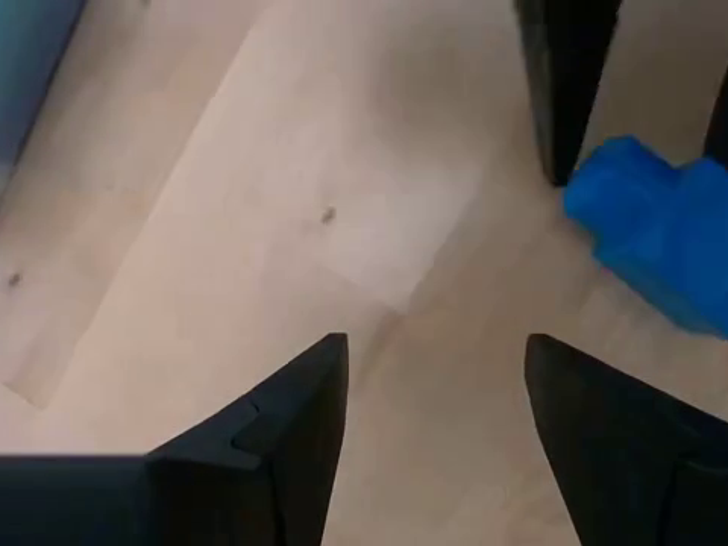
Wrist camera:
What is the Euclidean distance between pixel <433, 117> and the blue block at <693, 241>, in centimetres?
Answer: 8.4 cm
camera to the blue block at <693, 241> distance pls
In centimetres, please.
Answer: 11.7 cm
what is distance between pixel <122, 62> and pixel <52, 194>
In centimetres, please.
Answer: 5.2 cm
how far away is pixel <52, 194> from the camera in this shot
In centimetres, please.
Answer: 17.8 cm
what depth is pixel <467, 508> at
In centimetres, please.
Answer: 15.6 cm
